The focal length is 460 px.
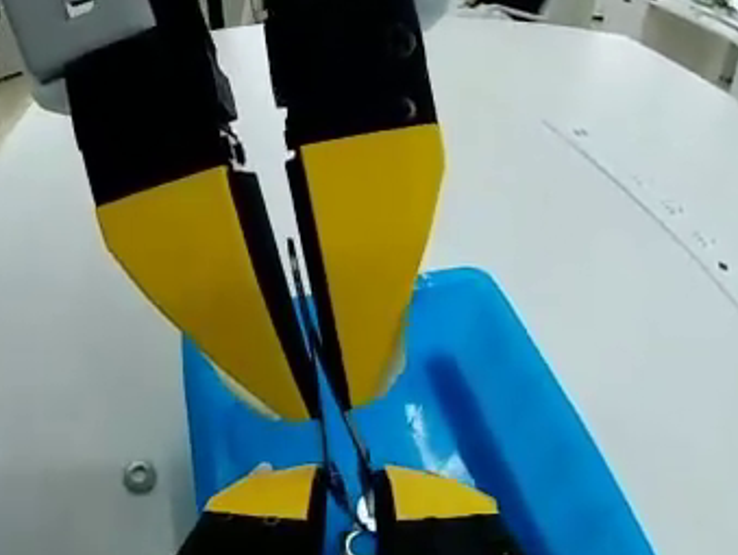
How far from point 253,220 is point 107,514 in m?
0.16

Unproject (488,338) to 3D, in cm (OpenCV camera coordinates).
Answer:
(4.8, 2.5, 17.9)

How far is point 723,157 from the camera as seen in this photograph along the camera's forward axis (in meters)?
0.42

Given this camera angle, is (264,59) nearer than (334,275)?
No

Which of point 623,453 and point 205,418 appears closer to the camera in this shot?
point 205,418

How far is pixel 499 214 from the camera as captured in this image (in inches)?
11.94

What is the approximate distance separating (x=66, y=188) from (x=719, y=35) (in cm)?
311.5

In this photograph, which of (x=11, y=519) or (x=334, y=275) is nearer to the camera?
(x=334, y=275)

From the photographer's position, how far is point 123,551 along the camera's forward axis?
13.8 centimetres

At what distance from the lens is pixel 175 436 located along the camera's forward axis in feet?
0.59

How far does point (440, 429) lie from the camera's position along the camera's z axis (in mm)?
187

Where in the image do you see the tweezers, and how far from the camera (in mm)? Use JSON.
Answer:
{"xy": [305, 371], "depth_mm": 77}

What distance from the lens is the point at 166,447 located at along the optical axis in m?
0.17

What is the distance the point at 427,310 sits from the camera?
190 millimetres

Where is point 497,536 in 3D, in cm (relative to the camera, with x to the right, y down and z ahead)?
(2.4, 4.8, 7.4)

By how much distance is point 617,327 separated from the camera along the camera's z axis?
0.23 m

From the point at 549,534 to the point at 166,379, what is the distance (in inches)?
7.03

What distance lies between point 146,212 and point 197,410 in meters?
0.10

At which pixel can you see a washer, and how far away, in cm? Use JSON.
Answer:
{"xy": [358, 549], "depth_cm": 14.8}
